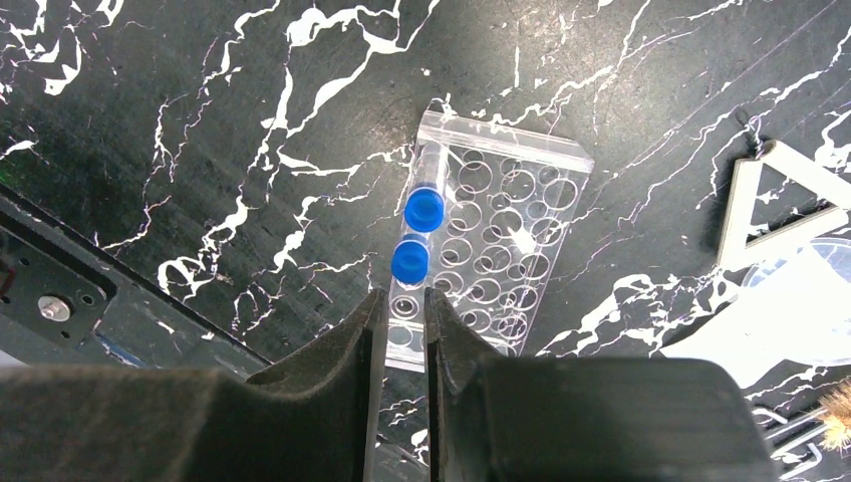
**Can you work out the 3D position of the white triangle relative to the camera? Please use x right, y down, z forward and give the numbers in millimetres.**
(161, 4, 221)

